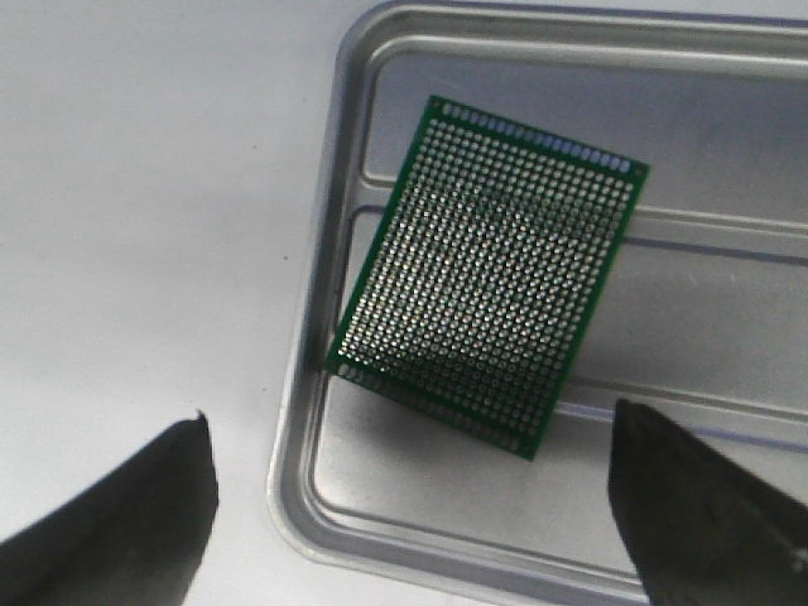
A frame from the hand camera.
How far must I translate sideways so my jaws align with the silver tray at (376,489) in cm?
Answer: left: 0.9 cm
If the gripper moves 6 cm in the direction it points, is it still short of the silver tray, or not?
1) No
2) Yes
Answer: 1
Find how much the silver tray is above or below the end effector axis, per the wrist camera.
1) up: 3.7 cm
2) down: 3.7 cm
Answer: 2
